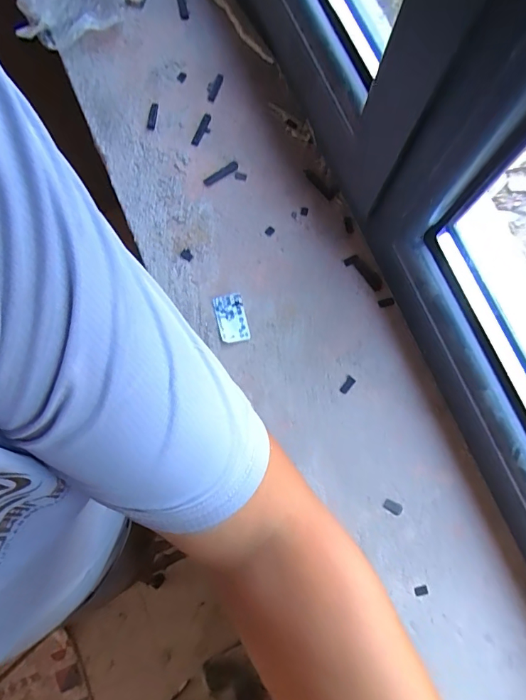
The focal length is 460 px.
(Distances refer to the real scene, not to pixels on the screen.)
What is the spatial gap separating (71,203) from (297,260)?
0.335 metres

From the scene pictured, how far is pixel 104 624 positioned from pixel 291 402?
229.3 centimetres

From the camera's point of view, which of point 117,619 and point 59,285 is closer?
point 59,285

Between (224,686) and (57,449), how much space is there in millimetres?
2416

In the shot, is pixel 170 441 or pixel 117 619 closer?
pixel 170 441

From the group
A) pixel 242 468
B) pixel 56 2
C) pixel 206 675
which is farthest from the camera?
pixel 206 675

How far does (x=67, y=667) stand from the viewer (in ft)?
6.904

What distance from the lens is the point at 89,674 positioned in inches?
83.10

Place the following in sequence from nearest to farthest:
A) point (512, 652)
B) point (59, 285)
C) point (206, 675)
point (59, 285) → point (512, 652) → point (206, 675)

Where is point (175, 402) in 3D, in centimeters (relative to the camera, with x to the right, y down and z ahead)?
(-4.1, 2.5, 21.5)

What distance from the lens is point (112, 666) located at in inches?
83.80

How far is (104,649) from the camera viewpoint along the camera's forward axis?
7.062 ft

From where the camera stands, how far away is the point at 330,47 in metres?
0.436

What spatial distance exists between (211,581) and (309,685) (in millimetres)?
2171

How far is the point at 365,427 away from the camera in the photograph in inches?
17.91

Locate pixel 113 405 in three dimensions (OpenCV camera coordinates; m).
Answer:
(-0.063, 0.023, 0.192)

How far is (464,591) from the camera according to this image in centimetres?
42.2

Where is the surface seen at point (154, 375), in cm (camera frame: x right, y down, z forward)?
(-4.9, 1.2, 20.7)

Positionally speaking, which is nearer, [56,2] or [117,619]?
[56,2]

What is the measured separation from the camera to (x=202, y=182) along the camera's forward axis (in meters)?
0.509

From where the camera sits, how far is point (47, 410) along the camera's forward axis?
7.05 inches

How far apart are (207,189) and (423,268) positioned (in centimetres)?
25.2

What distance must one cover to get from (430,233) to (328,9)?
235 millimetres
